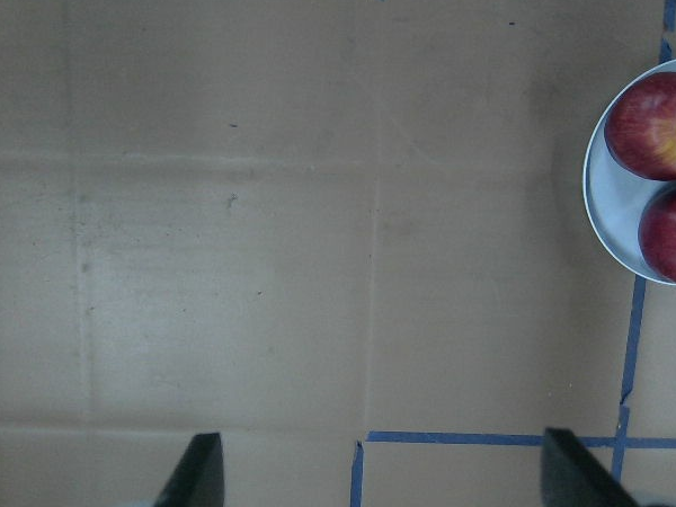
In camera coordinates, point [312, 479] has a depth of 47.2 cm.
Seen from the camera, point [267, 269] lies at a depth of 44.3 cm.
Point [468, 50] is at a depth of 41.7 cm.
